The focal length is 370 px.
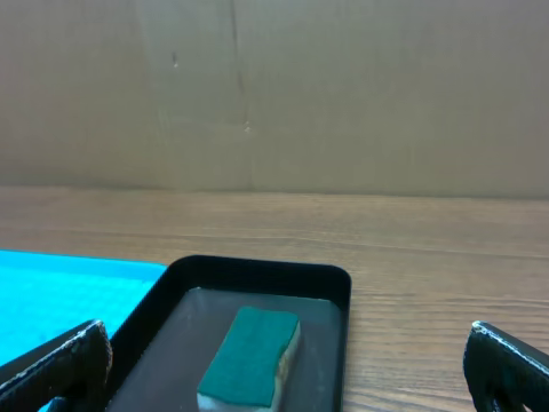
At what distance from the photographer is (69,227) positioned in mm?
579

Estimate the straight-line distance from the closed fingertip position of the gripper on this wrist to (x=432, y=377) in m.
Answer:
0.257

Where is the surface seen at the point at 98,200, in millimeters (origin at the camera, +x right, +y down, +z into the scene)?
(-311, -9, 666)

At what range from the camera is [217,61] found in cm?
57.3

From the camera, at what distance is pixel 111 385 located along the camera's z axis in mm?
296

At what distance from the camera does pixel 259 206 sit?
60.6 cm

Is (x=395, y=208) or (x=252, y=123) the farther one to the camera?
(x=252, y=123)

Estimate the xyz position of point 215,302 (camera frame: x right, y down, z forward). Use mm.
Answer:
(-61, 101, 391)

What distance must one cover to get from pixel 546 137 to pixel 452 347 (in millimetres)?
394

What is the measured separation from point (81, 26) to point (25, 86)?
174 millimetres

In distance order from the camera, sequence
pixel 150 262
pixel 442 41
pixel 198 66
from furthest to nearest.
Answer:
1. pixel 198 66
2. pixel 442 41
3. pixel 150 262

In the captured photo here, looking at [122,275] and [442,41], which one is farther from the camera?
[442,41]

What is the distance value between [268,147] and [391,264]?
294 millimetres

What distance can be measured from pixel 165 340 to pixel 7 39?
0.607 m

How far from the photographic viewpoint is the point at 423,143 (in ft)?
1.875

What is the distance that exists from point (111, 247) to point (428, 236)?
1.413ft

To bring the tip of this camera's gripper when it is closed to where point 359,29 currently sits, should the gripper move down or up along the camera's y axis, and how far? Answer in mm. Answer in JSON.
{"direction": "up", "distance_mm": 282}

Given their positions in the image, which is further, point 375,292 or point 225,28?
point 225,28

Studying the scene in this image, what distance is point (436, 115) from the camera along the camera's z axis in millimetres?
547

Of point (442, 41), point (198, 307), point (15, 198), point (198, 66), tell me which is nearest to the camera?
point (198, 307)

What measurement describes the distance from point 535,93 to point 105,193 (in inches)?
28.24

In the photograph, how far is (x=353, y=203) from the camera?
1.947 feet

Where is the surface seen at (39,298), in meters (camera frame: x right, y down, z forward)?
(-0.261, 0.102, 0.417)

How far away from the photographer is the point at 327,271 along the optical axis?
369 mm

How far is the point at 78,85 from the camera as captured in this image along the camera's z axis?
2.111 ft

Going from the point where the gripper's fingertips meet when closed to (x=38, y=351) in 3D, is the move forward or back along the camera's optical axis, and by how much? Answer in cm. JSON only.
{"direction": "back", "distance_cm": 2.0}

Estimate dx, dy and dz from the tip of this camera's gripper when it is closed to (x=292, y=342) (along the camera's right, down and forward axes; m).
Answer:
(0.012, 0.077, 0.207)
